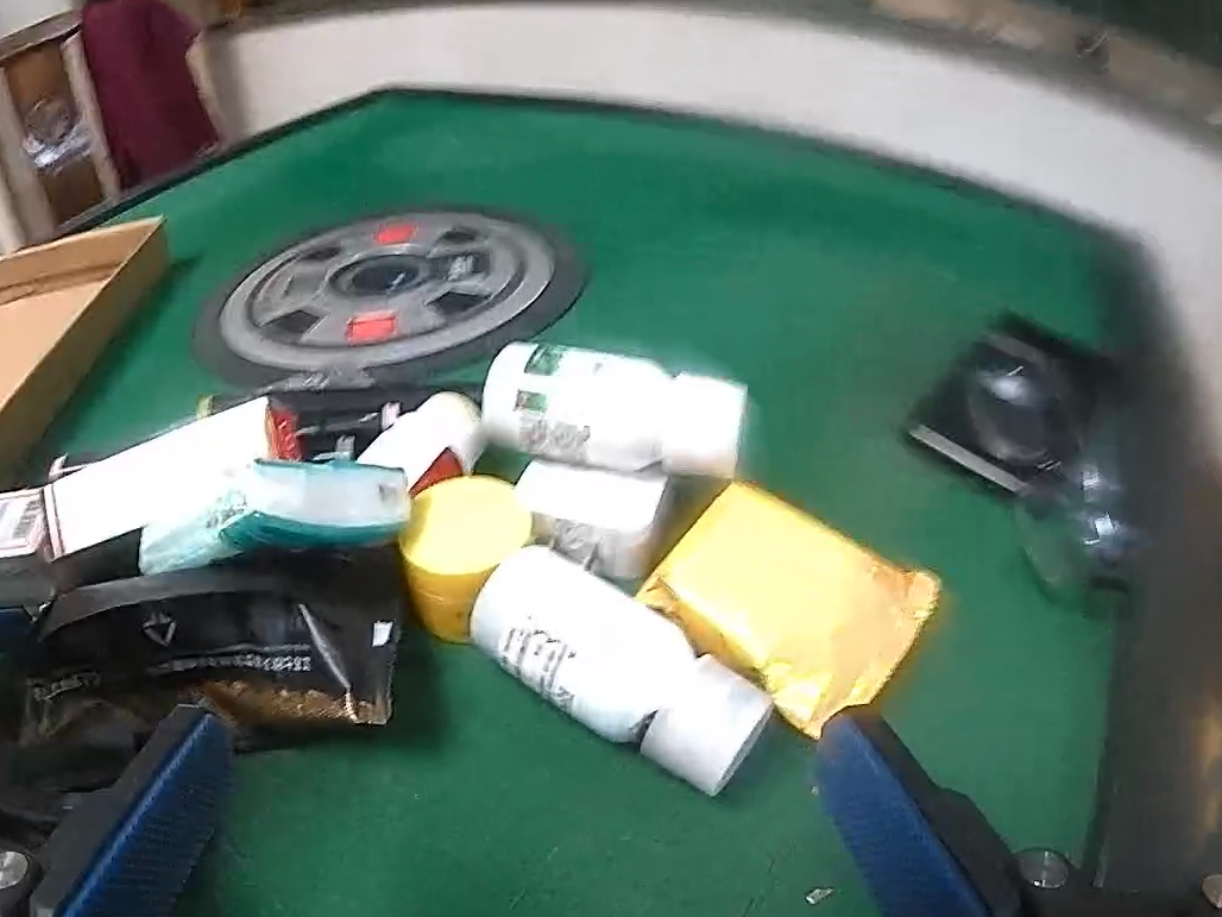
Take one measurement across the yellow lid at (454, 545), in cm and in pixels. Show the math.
True size ≈ 4.4 cm
Endpoints: (412, 611), (499, 478)
Size in the image = √((499 - 412)² + (611 - 478)²) = 159 px
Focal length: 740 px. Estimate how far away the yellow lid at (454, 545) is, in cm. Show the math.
Distance from the camera = focal length · true size / size in the image = 740 · 4.4 / 159 = 20.5 cm
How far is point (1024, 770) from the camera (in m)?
0.15
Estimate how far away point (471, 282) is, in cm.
39.0
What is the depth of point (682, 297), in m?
0.36
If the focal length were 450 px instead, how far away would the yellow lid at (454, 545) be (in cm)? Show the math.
Distance from the camera = focal length · true size / size in the image = 450 · 4.4 / 159 = 12.5 cm
